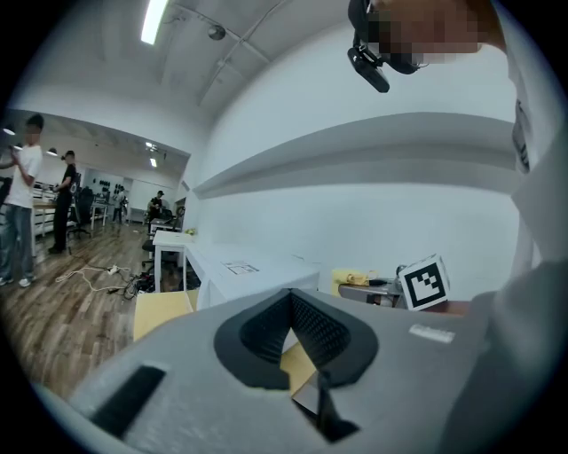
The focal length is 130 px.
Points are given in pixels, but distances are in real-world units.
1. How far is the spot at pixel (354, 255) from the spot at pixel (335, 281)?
It comes to 246 millimetres.
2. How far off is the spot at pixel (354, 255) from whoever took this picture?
Its depth is about 461 millimetres.
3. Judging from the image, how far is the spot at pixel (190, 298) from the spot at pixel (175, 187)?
4395 millimetres or so.
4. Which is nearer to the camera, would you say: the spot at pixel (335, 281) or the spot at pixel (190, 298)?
The spot at pixel (335, 281) is nearer.
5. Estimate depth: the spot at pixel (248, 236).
Maybe 922 millimetres.
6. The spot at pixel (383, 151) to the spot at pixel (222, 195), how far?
The distance is about 1417 millimetres.
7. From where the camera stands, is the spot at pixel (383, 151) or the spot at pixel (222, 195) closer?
I'd say the spot at pixel (383, 151).
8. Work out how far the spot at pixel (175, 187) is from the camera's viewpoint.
It's about 3281 millimetres away.
